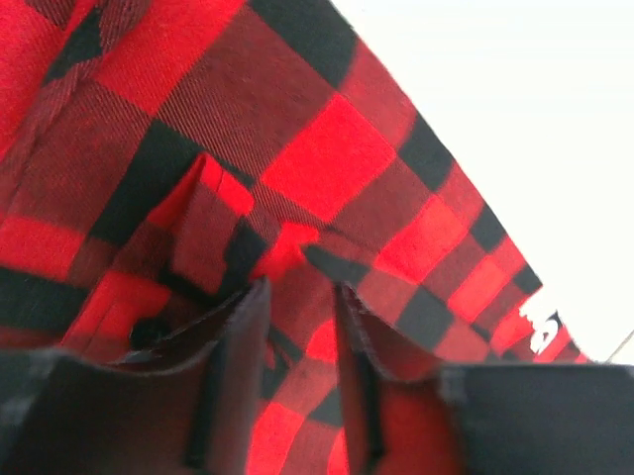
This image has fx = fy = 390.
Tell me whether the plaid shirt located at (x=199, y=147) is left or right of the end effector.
left
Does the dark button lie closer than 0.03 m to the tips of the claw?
no
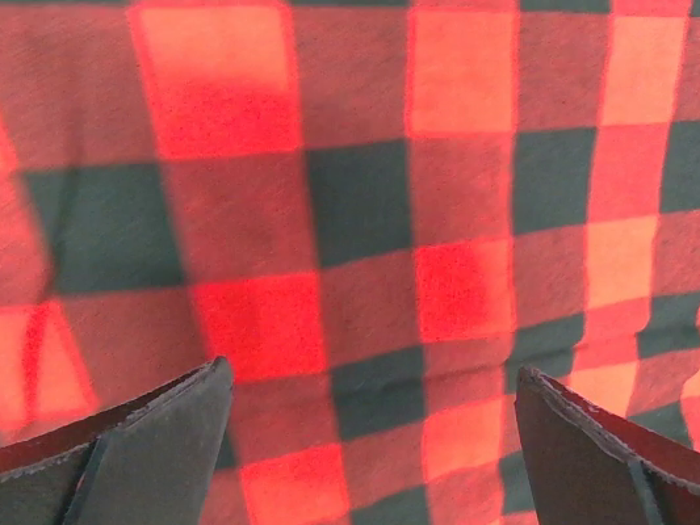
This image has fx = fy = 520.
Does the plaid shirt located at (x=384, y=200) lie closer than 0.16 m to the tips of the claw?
yes
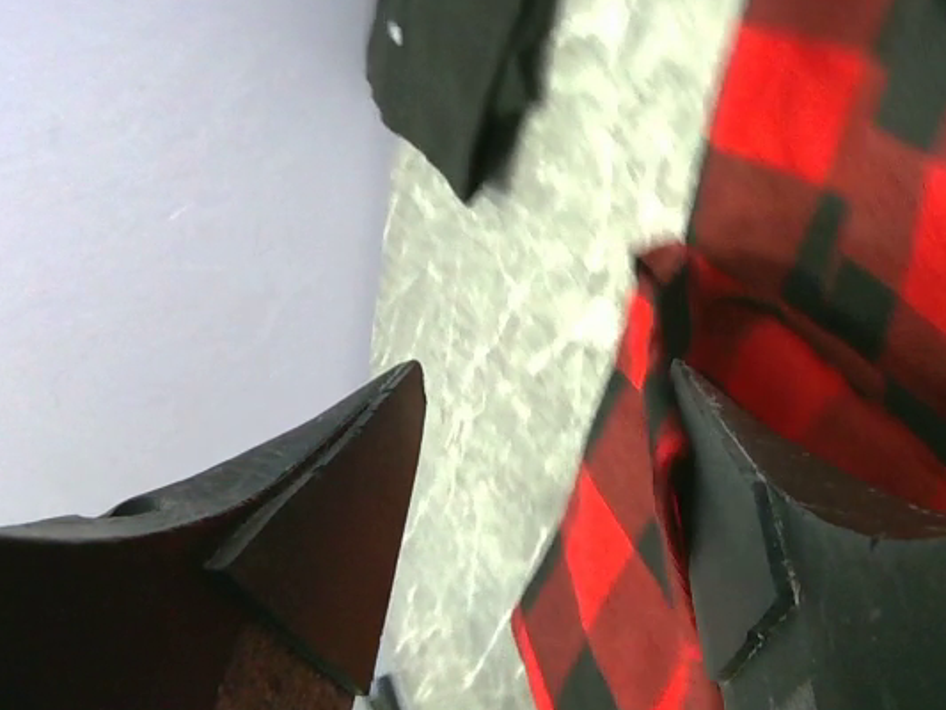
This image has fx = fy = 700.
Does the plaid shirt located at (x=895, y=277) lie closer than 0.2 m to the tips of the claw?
yes
